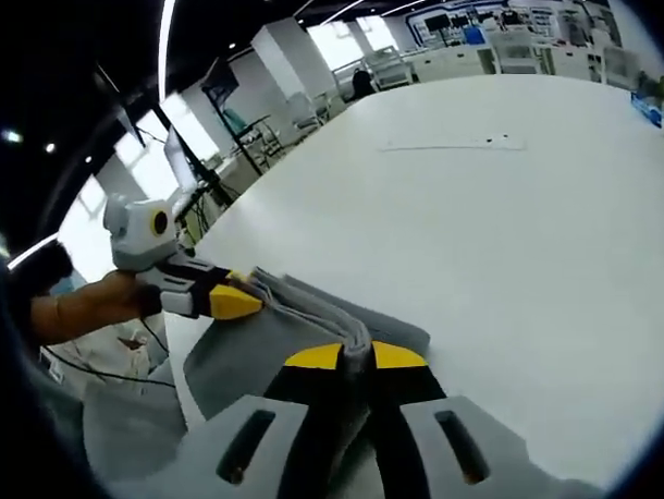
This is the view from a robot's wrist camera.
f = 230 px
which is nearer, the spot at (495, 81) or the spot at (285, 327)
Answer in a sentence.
Between the spot at (495, 81) and the spot at (285, 327), the one more in the foreground is the spot at (285, 327).
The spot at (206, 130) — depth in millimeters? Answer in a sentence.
The distance between the lens and the spot at (206, 130) is 3614 millimetres.
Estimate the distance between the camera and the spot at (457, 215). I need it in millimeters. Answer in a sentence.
The range from the camera to the spot at (457, 215) is 219 millimetres.
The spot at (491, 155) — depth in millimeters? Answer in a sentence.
From where the picture was taken, the spot at (491, 155) is about 247 millimetres away.
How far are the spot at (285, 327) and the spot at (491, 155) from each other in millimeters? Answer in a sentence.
The direct distance between the spot at (285, 327) and the spot at (491, 155) works out to 334 millimetres.
